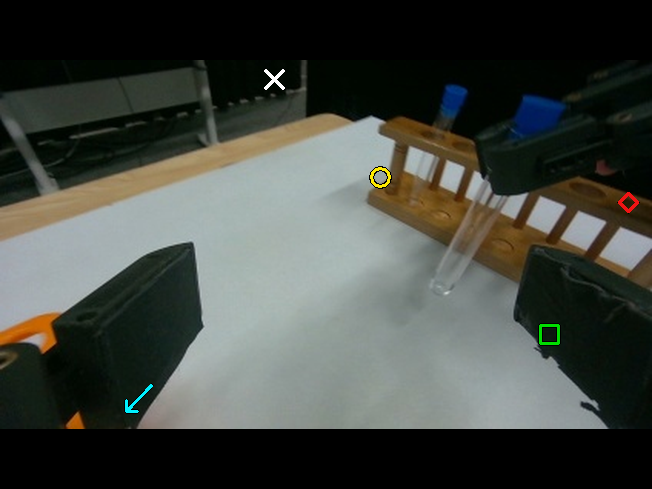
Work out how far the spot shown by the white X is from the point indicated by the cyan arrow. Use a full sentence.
The direct distance between the spot shown by the white X and the point indicated by the cyan arrow works out to 250.0 centimetres.
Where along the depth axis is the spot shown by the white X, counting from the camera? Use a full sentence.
The depth of the spot shown by the white X is 225.6 centimetres.
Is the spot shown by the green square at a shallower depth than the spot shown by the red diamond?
Yes.
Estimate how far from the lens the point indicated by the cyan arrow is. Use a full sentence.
In camera coordinates, the point indicated by the cyan arrow has a depth of 6.0 centimetres.
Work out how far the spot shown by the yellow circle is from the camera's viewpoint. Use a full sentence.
The spot shown by the yellow circle is at a depth of 39.6 centimetres.
